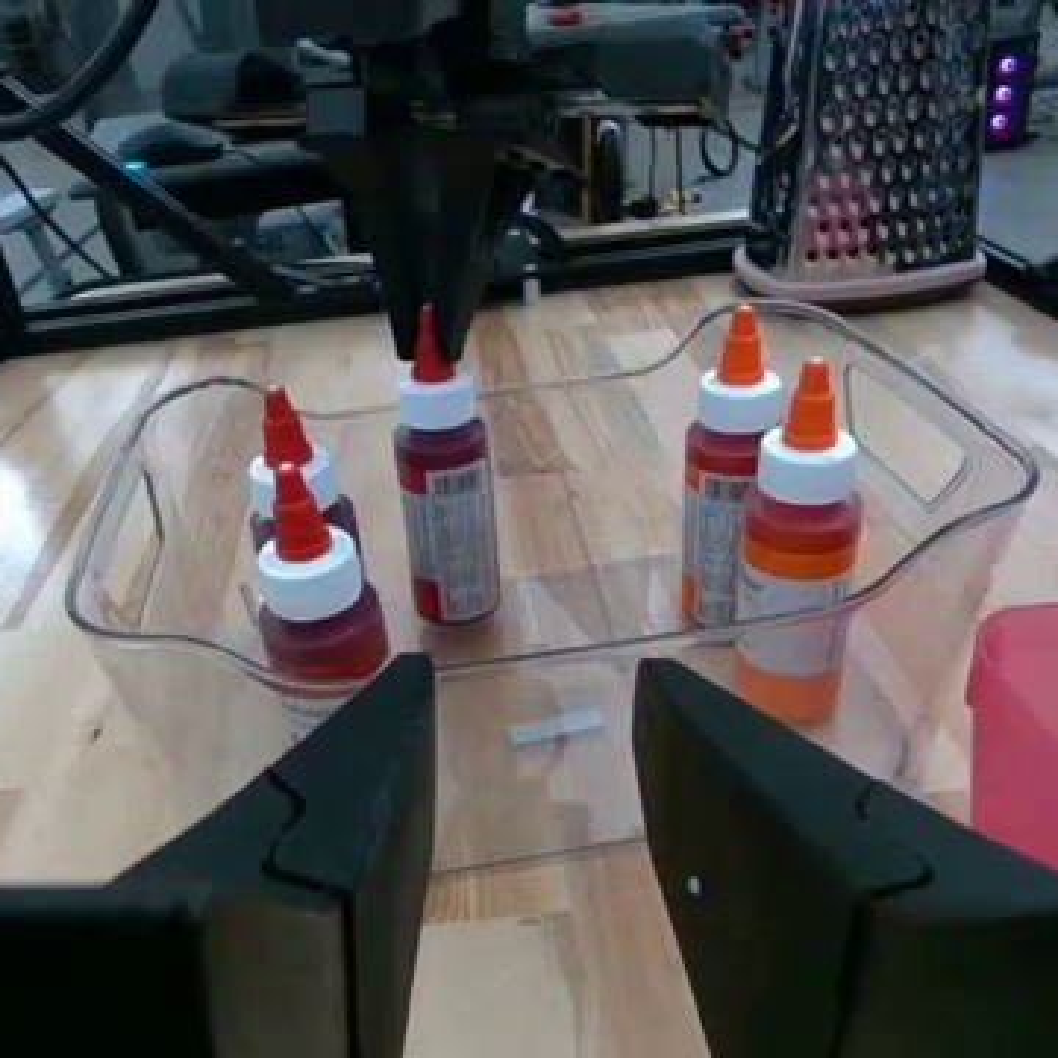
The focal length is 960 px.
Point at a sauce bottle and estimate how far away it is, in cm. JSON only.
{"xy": [736, 401], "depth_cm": 29.8}
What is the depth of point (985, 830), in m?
0.268
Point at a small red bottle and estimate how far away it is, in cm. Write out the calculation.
Position in the image: (442, 459)
Opposite edges: (399, 470), (489, 458)
Span in the image = √((489 - 399)² + (470 - 458)²) = 91 px
Actual span ≈ 3.3 cm
Depth = focal length × actual span / span in the image = 960 × 3.3 / 91 = 34.8 cm
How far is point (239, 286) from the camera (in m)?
0.754
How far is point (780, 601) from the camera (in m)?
0.292
